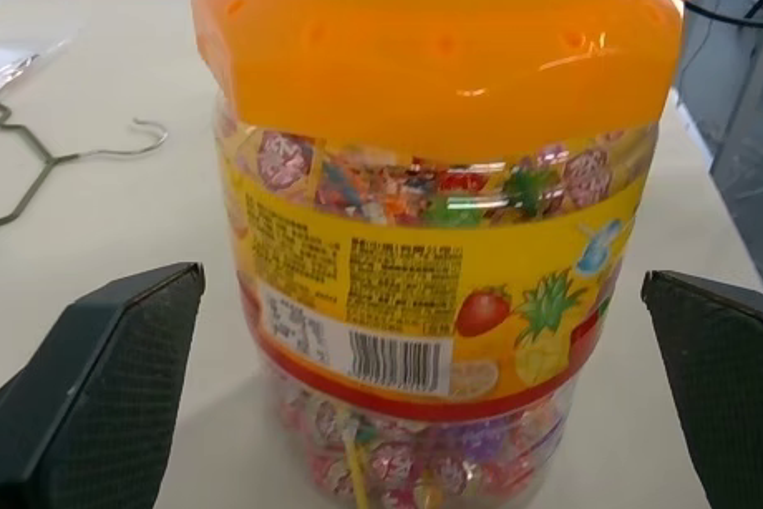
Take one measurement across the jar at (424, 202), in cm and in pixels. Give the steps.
True size ≈ 11.7 cm
Endpoints: (232, 235), (649, 165)
Size in the image = √((649 − 232)² + (235 − 165)²) = 423 px
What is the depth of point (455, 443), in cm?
20.8
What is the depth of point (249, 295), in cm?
20.8
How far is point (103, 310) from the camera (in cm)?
7.3
